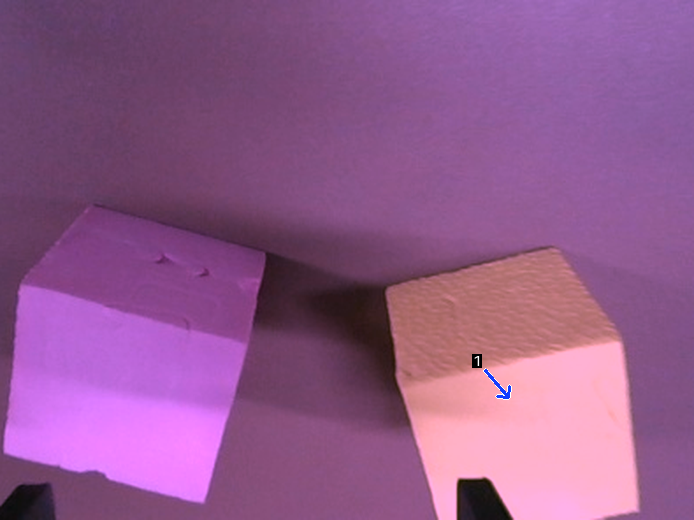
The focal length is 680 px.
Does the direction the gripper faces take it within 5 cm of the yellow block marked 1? no
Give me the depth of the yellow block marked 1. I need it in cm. 18.7 cm
